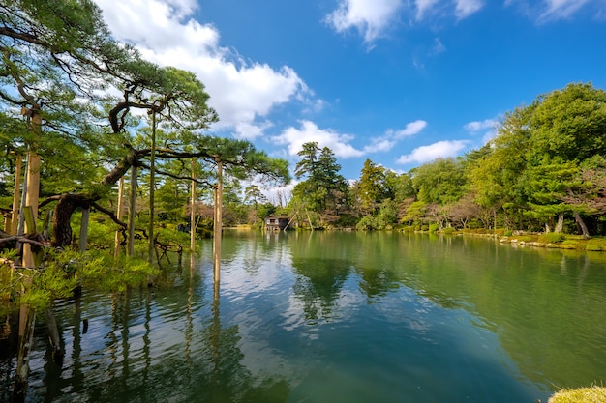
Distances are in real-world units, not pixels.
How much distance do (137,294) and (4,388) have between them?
4812 mm

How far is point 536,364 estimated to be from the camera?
490 cm

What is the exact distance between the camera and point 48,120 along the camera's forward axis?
13.6ft

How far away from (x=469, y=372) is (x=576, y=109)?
26040 mm

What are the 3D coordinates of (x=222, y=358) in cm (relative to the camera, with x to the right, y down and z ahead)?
(-156, 302, 505)

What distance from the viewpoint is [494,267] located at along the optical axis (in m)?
13.8

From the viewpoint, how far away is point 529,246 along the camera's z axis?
22.0 m

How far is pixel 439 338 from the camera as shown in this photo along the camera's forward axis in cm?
597

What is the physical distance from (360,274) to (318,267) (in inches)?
106

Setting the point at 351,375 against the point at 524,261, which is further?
the point at 524,261

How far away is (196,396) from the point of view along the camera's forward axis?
3955mm

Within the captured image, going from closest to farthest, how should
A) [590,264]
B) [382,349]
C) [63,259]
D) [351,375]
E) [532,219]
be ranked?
[63,259] → [351,375] → [382,349] → [590,264] → [532,219]

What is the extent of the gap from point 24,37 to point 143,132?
6675 millimetres

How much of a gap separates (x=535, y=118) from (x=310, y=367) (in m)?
30.3

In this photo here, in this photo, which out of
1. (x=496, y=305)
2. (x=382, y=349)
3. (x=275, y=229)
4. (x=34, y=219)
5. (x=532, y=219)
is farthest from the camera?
(x=275, y=229)

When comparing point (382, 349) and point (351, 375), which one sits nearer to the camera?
point (351, 375)

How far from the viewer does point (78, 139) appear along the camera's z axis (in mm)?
4441

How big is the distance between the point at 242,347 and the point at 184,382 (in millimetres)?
1366

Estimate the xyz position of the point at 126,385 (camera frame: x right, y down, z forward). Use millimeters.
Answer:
(-2820, 2936, 4188)

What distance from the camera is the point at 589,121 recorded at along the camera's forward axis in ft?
65.7

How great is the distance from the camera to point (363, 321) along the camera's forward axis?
695 cm

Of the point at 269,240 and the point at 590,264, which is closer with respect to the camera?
the point at 590,264

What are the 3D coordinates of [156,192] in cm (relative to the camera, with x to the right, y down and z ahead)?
(-1131, -67, 2023)
